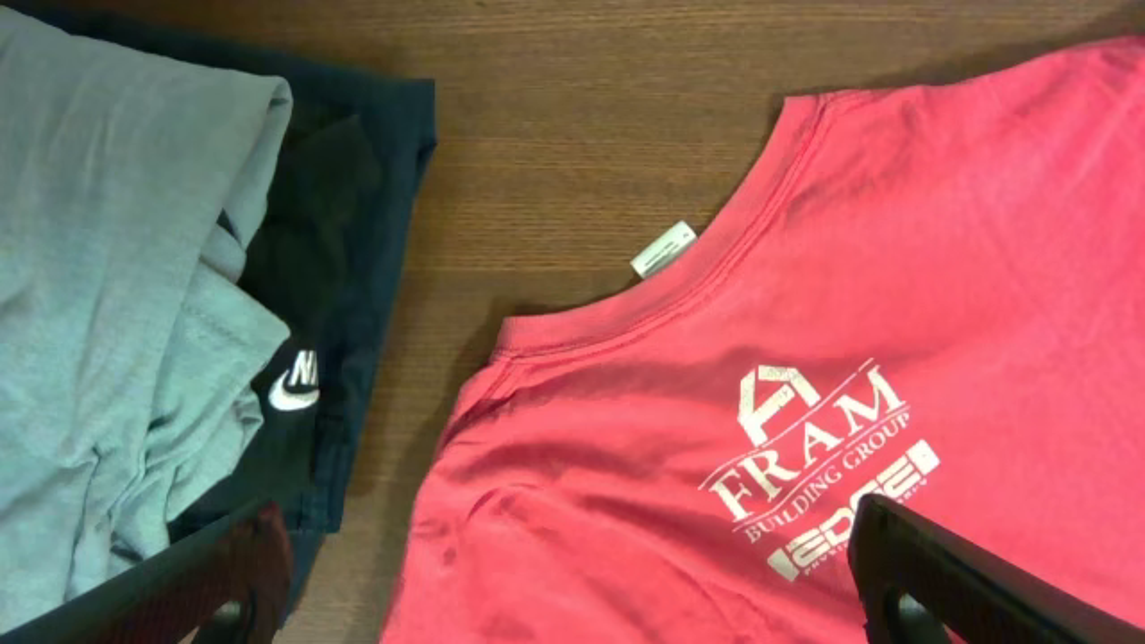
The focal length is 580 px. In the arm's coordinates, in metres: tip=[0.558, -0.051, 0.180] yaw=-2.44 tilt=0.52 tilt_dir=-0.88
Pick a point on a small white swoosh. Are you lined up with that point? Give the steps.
Small white swoosh: pixel (288, 401)
Going straight down, the gripper lands at: (567, 416)
Offset right in the picture ≈ -0.114 m
Offset up in the picture ≈ 0.008 m
Picture right, in the arm's axes = (cos(yaw), sin(yaw)) = (cos(-2.44), sin(-2.44)) = (-0.764, -0.645)
Picture up, in the arm's axes = (-sin(yaw), cos(yaw)) = (0.645, -0.764)
Move = offset right × picture right + offset up × picture up = -0.114 × (-0.764, -0.645) + 0.008 × (0.645, -0.764) = (0.092, 0.067) m
Goal = tip + move = (0.558, -0.051) + (0.092, 0.067) = (0.650, 0.016) m
Distance to move = √(0.092² + 0.067²) = 0.114 m
Lined up (within 0.02 m)? 0.114 ≥ 0.02, so no
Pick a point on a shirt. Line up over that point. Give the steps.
Shirt: pixel (881, 346)
Going straight down, the gripper lands at: (567, 416)
Offset right in the picture ≈ 0.152 m
Offset up in the picture ≈ 0.035 m
Picture right, in the arm's axes = (cos(yaw), sin(yaw)) = (cos(-2.44), sin(-2.44)) = (-0.764, -0.645)
Picture up, in the arm's axes = (-sin(yaw), cos(yaw)) = (0.645, -0.764)
Move = offset right × picture right + offset up × picture up = 0.152 × (-0.764, -0.645) + 0.035 × (0.645, -0.764) = (-0.094, -0.125) m
Goal = tip + move = (0.558, -0.051) + (-0.094, -0.125) = (0.464, -0.176) m
Distance to move = √((-0.094)² + (-0.125)²) = 0.156 m
Already lined up (within 0.02 m)? 0.156 ≥ 0.02, so no
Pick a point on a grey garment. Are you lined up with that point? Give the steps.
Grey garment: pixel (140, 135)
Going straight down, the gripper lands at: (567, 416)
Offset right in the picture ≈ -0.147 m
Offset up in the picture ≈ 0.102 m
Picture right, in the arm's axes = (cos(yaw), sin(yaw)) = (cos(-2.44), sin(-2.44)) = (-0.764, -0.645)
Picture up, in the arm's axes = (-sin(yaw), cos(yaw)) = (0.645, -0.764)
Move = offset right × picture right + offset up × picture up = -0.147 × (-0.764, -0.645) + 0.102 × (0.645, -0.764) = (0.178, 0.017) m
Goal = tip + move = (0.558, -0.051) + (0.178, 0.017) = (0.736, -0.034) m
Distance to move = √(0.178² + 0.017²) = 0.179 m
Lined up (within 0.02 m)? 0.179 ≥ 0.02, so no
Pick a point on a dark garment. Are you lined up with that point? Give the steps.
Dark garment: pixel (335, 222)
Going straight down, the gripper lands at: (567, 416)
Offset right in the picture ≈ -0.095 m
Offset up in the picture ≈ 0.081 m
Picture right, in the arm's axes = (cos(yaw), sin(yaw)) = (cos(-2.44), sin(-2.44)) = (-0.764, -0.645)
Picture up, in the arm's axes = (-sin(yaw), cos(yaw)) = (0.645, -0.764)
Move = offset right × picture right + offset up × picture up = -0.095 × (-0.764, -0.645) + 0.081 × (0.645, -0.764) = (0.125, -0.001) m
Goal = tip + move = (0.558, -0.051) + (0.125, -0.001) = (0.683, -0.052) m
Distance to move = √(0.125² + (-0.001)²) = 0.125 m
Lined up (within 0.02 m)? 0.125 ≥ 0.02, so no
